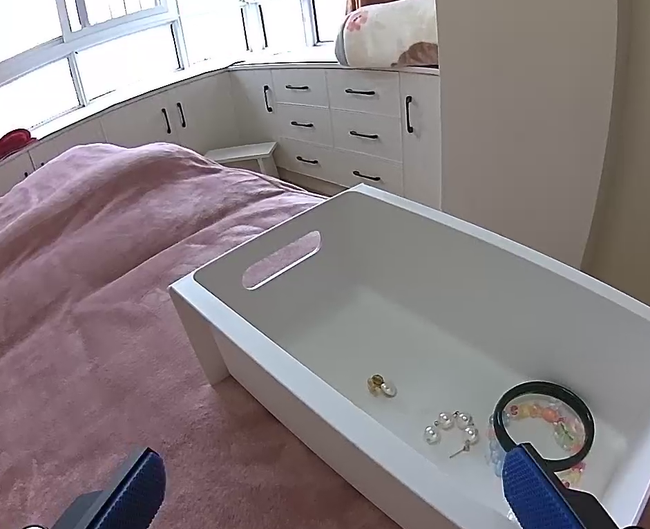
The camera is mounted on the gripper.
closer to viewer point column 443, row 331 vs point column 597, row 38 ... Point column 443, row 331.
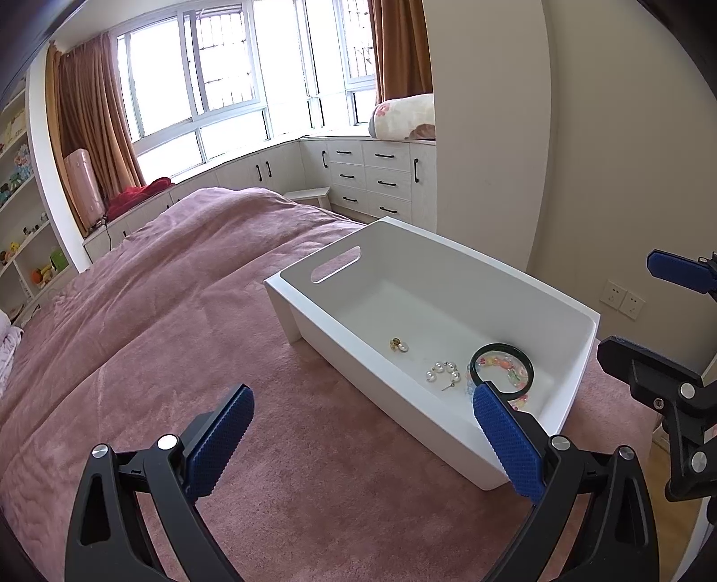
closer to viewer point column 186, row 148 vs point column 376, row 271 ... Point column 376, row 271.
